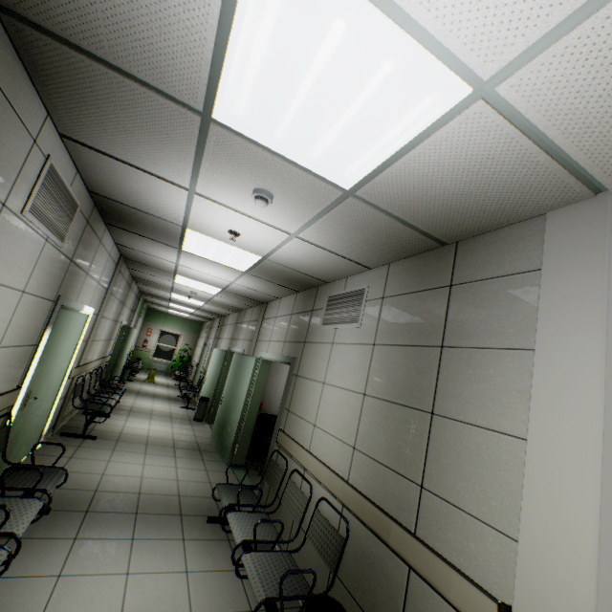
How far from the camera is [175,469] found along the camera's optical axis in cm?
502

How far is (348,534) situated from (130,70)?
11.0 ft

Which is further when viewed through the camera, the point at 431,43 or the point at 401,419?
the point at 401,419

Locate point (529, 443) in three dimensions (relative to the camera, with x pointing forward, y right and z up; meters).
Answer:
(1.58, 1.15, -0.71)

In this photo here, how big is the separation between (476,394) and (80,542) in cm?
373

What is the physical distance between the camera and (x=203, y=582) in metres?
2.76

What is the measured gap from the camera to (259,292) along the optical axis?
600 centimetres

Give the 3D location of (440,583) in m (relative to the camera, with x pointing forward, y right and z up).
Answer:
(1.74, 0.76, -1.58)

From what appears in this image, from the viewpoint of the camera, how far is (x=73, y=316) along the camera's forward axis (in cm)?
412

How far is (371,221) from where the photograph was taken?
96.3 inches

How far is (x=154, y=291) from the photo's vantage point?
953cm

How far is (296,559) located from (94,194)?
14.2 ft

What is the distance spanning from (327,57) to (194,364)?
1549 cm

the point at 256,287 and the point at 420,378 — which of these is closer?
the point at 420,378

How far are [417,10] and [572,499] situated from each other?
6.78ft

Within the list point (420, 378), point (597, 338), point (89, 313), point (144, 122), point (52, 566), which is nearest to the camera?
point (597, 338)

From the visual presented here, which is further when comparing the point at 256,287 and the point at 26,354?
the point at 256,287

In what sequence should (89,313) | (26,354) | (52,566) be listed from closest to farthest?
1. (52,566)
2. (26,354)
3. (89,313)

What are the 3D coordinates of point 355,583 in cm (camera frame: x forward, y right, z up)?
(233, 38, -212)

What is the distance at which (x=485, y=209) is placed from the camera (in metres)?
1.97

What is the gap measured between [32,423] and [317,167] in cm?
475

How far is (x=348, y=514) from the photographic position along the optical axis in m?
2.62

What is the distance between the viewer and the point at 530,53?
110 centimetres
